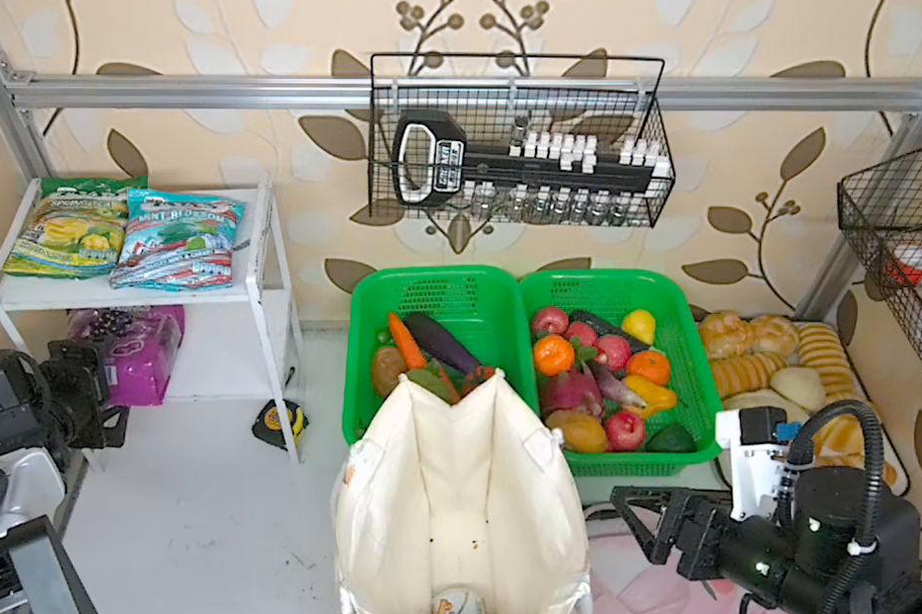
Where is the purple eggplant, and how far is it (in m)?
(431, 334), 1.160 m
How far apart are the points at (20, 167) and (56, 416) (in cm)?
44.4
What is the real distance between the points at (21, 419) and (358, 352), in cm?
48.3
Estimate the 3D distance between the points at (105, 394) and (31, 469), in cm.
21.6
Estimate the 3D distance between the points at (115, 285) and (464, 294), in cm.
58.8
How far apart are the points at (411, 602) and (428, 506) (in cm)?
14.2
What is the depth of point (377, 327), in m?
1.18
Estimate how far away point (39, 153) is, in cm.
100.4
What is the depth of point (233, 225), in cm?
84.6
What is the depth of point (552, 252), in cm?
115.1
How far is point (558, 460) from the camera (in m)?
0.72
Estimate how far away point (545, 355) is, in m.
1.07
